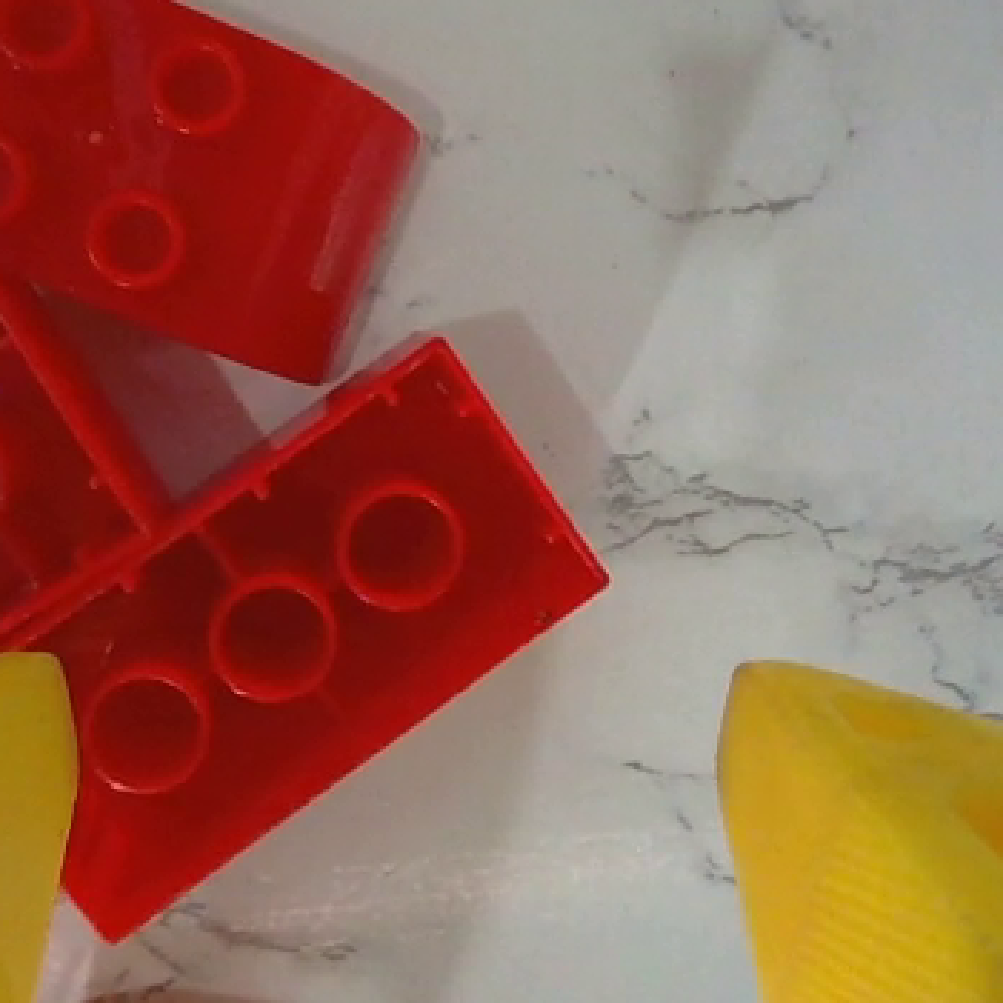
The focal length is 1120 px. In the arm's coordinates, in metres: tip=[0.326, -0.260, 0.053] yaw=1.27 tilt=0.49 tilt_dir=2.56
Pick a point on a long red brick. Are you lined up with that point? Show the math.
Long red brick: at (310, 607)
Spot straight below the gripper: (371, 646)
Offset right in the picture ≈ -0.007 m
Offset up in the picture ≈ 0.004 m
Picture right, in the arm's axes = (cos(yaw), sin(yaw)) = (cos(1.27), sin(1.27)) = (0.296, 0.955)
Picture up, in the arm's axes = (-sin(yaw), cos(yaw)) = (-0.955, 0.296)
Move = offset right · picture right + offset up · picture up = -0.007 · (0.296, 0.955) + 0.004 · (-0.955, 0.296) = (-0.006, -0.006) m
Goal = tip + move = (0.326, -0.260) + (-0.006, -0.006) = (0.320, -0.266) m
Length of the move = √((-0.006)² + (-0.006)²) = 0.008 m
Lined up (within 0.02 m)? 0.008 < 0.02, so yes
